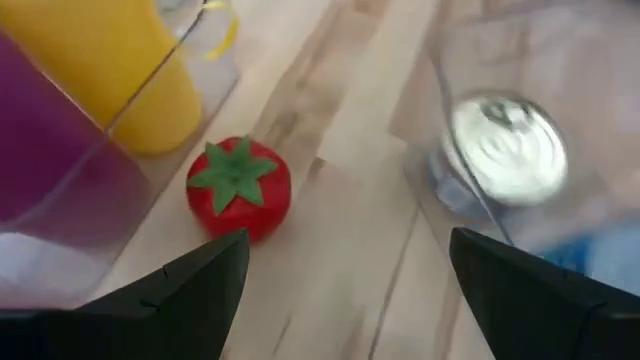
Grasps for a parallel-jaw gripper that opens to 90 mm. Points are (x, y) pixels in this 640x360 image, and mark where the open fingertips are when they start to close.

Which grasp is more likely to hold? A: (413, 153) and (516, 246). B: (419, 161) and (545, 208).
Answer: B

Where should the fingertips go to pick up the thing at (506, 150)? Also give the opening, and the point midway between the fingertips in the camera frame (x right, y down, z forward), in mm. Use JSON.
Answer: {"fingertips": [[440, 123], [539, 206]], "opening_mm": 90, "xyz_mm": [120, -15, 235]}

